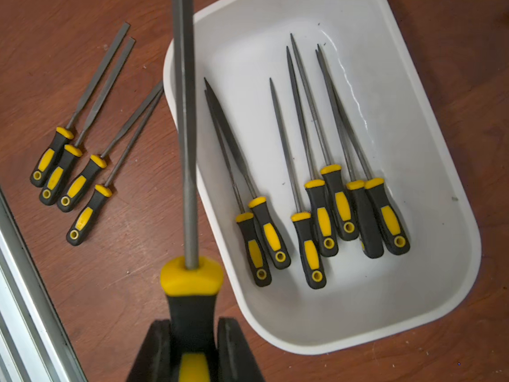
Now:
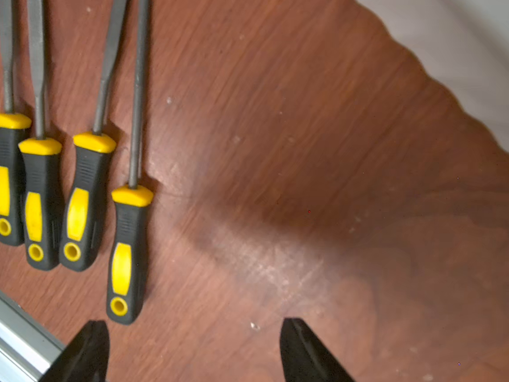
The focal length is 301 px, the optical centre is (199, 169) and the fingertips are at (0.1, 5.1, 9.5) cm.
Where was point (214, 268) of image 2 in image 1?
[123, 238]
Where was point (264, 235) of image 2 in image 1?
[149, 233]
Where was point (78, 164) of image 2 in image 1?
[87, 166]
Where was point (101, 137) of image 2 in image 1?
[101, 160]
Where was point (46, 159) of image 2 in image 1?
[73, 157]
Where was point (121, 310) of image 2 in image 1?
[74, 237]
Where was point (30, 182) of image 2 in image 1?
[61, 162]
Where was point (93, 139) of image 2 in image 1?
[98, 159]
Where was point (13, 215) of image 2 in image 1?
[45, 172]
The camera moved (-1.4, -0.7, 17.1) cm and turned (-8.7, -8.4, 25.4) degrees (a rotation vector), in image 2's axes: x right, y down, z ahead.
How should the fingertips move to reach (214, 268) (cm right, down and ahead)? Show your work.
Same point in image 1: (123, 238)
Lens distortion: small
With the camera's turn undone = (123, 238) rotated by (8.7, 8.4, -25.4) degrees = (194, 207)
Disparity in y = 207 - 268 = -61 px
Pixels from centre = 207 - 169 = 38 px
Depth = (focal length * move down - pixels from centre * move ahead) / disparity = (301 * (-0.7) - 38 * 17.1) / (-61) = (-210.7 - 649.8) / (-61) = -860.5 / (-61) = 14.1 cm
Right of the camera: about 0.7 cm
Down from the camera: about 4.3 cm
From the fingertips = (right, down, depth) - fingertips = (0.7, 4.3, 14.1) - (0.1, 5.1, 9.5) = (0.6, -0.8, 4.6) cm
Would the fingertips close on that exact spot? no
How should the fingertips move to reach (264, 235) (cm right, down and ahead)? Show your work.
Same point in image 1: (149, 233)
Lens distortion: small
With the camera's turn undone = (149, 233) rotated by (8.7, 8.4, -25.4) degrees = (214, 193)
Disparity in x = 214 - 264 = -50 px
Pixels from centre = 214 - 199 = 15 px
Depth = (focal length * move right - pixels from centre * move ahead) / disparity = (301 * (-1.4) - 15 * 17.1) / (-50) = (-421.4 - 256.5) / (-50) = -677.9 / (-50) = 13.6 cm
Right of the camera: about 2.9 cm
Down from the camera: about 2.8 cm
From the fingertips = (right, down, depth) - fingertips = (2.9, 2.8, 13.6) - (0.1, 5.1, 9.5) = (2.8, -2.3, 4.1) cm
Would the fingertips close on that exact spot? no
